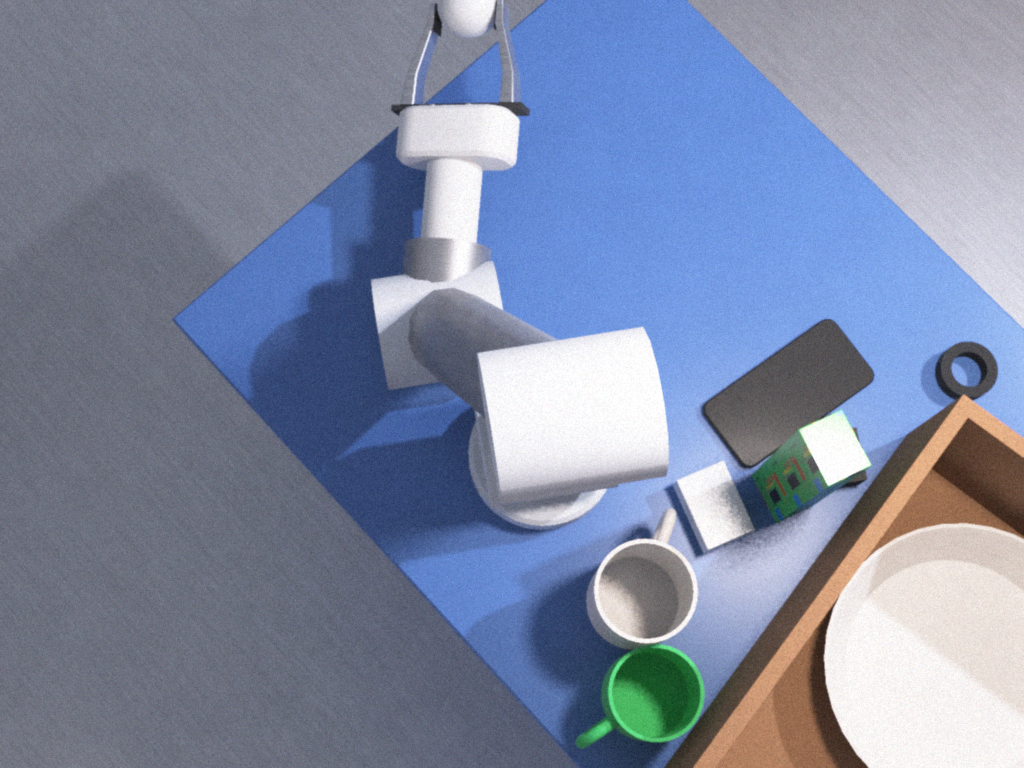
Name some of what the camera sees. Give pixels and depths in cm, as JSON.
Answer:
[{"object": "phone", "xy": [788, 392], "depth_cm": 137.7}]

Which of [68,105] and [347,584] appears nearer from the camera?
[347,584]

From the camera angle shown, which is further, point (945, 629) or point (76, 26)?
point (76, 26)

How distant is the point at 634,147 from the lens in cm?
143.5

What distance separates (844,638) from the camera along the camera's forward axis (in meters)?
1.322

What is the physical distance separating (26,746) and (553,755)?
0.690 meters

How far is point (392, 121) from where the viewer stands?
2211 millimetres

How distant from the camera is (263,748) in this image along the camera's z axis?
201.7cm

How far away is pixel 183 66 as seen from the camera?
87.59 inches

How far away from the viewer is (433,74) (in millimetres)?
2227

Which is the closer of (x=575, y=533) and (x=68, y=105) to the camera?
(x=575, y=533)

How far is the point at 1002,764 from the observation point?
4.297 ft

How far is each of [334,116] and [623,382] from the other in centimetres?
136.8

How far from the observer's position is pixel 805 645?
133.3cm

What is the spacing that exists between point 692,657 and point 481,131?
0.489 m

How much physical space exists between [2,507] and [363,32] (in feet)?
2.766

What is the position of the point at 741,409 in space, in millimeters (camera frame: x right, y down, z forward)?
(205, 23, 1373)

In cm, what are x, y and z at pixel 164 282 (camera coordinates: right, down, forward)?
(-48.7, -14.2, 215.4)
